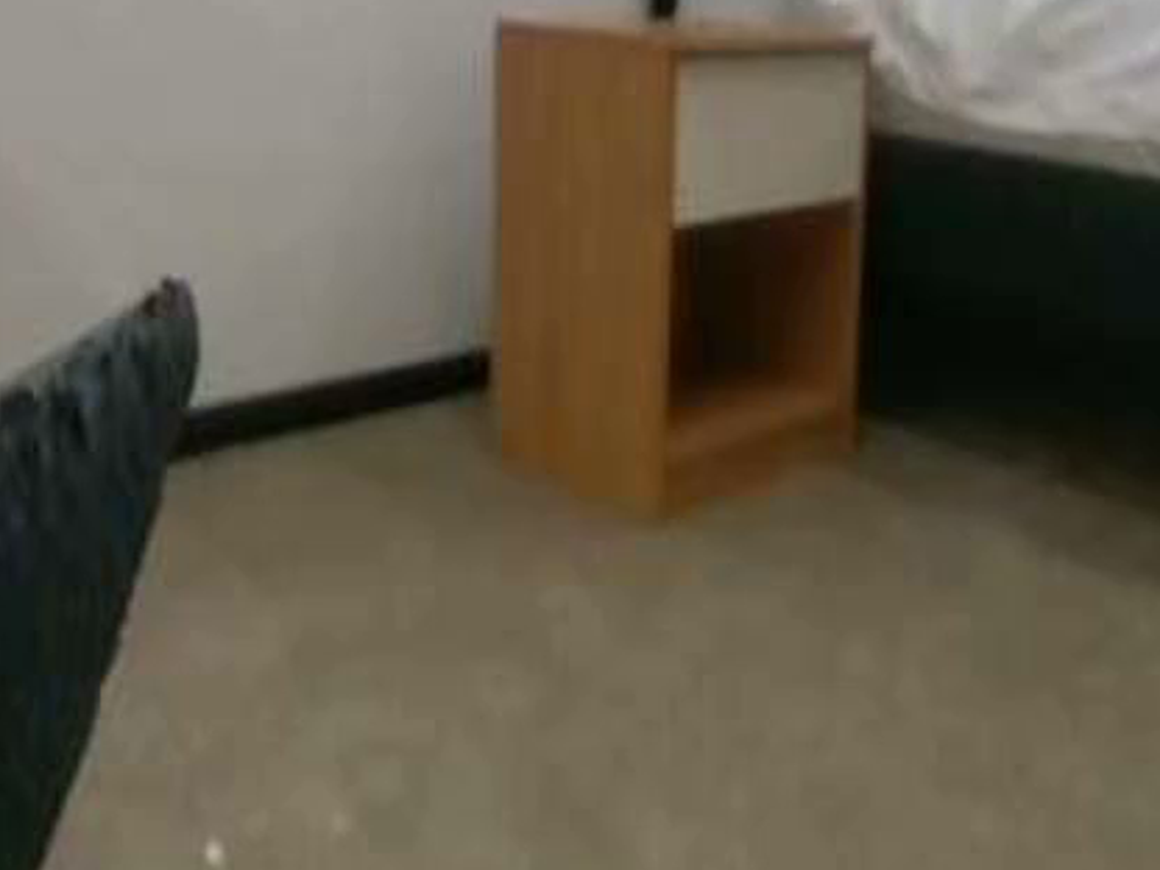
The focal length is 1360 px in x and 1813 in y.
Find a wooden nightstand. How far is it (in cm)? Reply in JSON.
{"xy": [678, 163], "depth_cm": 152.6}
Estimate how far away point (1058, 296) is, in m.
1.70
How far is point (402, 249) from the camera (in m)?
1.91
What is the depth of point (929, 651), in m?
1.35
